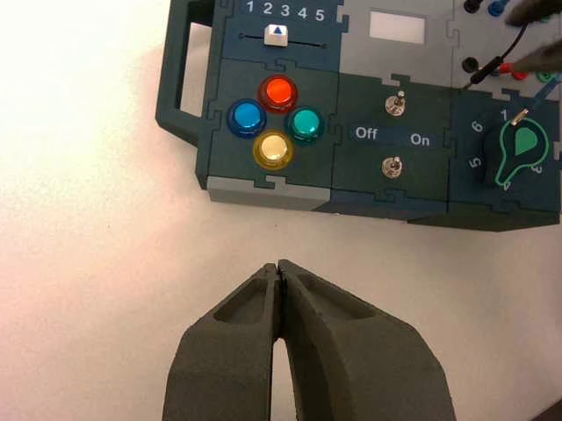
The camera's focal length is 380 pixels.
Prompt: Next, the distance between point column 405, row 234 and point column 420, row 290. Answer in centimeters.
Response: 6.0

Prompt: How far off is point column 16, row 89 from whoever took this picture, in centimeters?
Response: 34.8

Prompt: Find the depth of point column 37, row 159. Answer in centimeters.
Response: 34.7

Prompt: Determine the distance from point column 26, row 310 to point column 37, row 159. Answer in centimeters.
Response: 14.4

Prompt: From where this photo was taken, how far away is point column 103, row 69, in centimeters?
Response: 36.4

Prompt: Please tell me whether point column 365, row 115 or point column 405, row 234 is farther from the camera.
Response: point column 405, row 234

